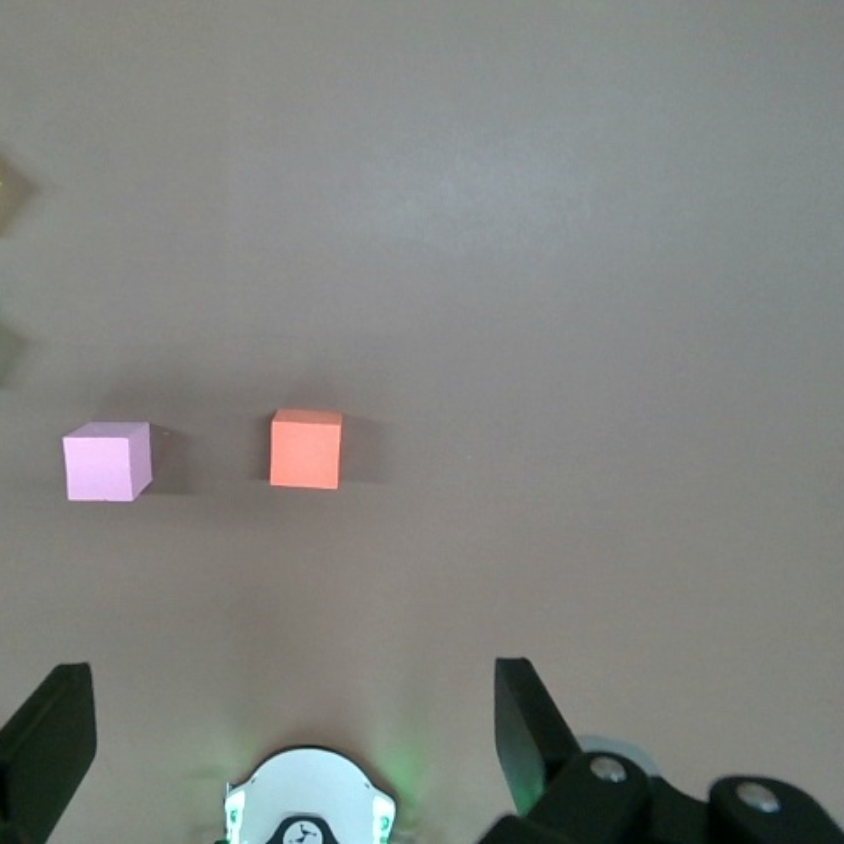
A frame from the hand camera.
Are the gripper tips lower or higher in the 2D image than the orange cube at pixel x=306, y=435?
Lower.
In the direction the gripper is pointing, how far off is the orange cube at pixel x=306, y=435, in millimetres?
~448 mm.
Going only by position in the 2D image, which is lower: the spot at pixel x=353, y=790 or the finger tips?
The spot at pixel x=353, y=790.
